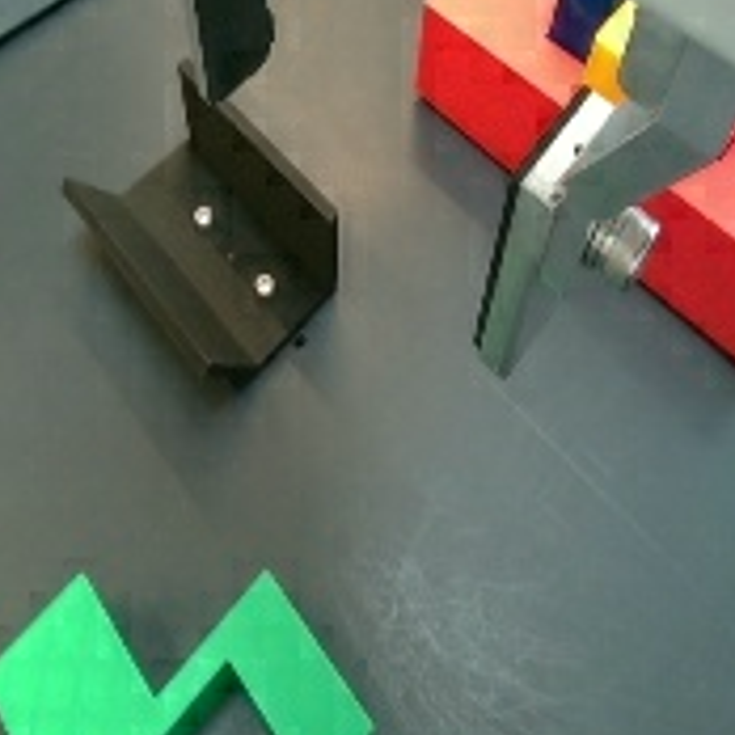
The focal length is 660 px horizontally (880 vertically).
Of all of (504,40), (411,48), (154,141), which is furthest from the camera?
(411,48)

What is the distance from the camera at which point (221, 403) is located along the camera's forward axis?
328 millimetres

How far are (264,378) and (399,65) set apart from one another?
19.8 centimetres

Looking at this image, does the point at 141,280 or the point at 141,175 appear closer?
the point at 141,280

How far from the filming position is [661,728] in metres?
0.282

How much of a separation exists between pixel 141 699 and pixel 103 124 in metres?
0.272

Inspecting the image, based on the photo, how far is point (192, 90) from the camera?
1.161 ft

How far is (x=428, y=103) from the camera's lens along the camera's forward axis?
1.376 ft

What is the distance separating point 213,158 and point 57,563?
0.604ft

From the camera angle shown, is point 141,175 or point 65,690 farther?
point 141,175

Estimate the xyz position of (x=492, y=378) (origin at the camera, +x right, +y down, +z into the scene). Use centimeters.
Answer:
(6.3, 0.4, 34.2)

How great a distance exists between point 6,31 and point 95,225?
185 millimetres

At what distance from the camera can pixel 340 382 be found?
1.105ft

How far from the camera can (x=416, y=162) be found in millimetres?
400

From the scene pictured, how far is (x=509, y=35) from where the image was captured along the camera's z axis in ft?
1.205

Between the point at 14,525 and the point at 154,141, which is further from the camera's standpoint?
the point at 154,141

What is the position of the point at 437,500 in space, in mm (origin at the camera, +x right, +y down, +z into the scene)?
(32, 46, 315)

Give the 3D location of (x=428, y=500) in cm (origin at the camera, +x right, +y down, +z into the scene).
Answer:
(2.8, 4.6, 31.5)

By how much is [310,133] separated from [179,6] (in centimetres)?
13.4

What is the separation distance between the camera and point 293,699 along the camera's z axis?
24.8cm

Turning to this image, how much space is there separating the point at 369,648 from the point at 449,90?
0.813ft

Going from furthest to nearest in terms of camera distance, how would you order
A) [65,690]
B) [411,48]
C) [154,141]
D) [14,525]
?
[411,48], [154,141], [14,525], [65,690]

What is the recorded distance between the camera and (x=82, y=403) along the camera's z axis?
32.3 cm
